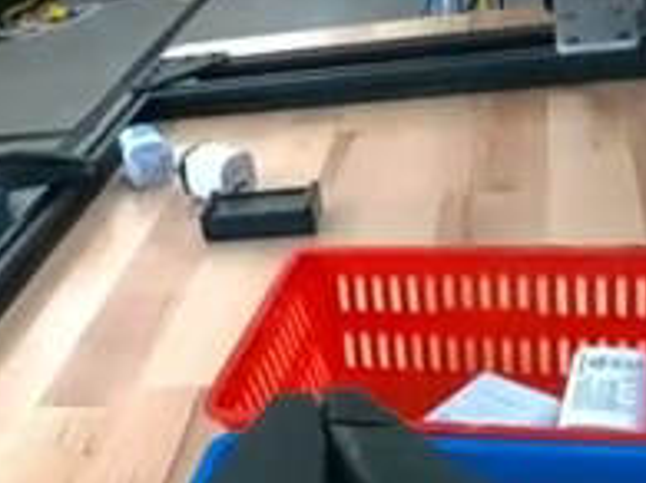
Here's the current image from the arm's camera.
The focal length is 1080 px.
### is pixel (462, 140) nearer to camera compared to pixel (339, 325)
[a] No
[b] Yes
a

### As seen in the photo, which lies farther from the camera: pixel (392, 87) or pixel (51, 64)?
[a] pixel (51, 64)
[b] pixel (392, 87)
a

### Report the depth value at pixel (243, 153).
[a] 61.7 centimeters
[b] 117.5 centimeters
a

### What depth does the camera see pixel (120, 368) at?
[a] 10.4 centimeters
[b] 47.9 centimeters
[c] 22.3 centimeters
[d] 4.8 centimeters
b

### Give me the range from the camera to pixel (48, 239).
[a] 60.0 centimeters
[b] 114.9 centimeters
a

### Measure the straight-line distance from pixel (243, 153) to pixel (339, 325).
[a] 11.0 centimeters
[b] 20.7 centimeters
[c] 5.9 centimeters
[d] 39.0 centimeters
b

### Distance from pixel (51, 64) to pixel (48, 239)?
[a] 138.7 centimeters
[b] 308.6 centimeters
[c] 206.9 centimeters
b

